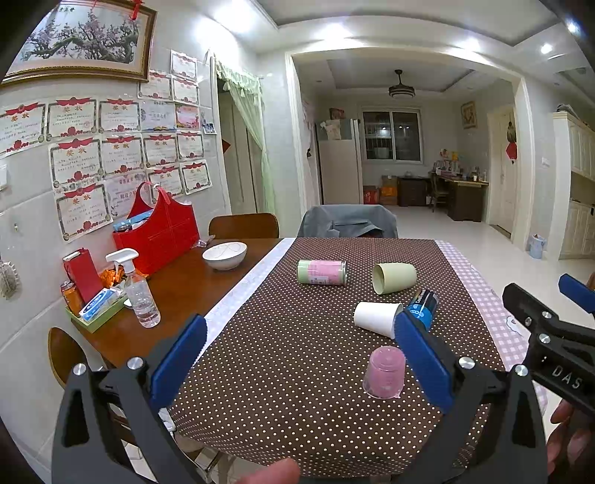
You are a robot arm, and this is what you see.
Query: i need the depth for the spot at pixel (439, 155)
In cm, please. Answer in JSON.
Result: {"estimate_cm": 410.5}
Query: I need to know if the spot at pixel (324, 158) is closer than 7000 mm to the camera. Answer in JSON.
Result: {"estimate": true}
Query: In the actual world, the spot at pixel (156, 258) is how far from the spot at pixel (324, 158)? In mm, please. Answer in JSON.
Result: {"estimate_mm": 3514}
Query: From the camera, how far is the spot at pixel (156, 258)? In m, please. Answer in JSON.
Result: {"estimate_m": 0.826}
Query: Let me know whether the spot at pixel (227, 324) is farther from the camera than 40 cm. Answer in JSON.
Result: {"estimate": true}
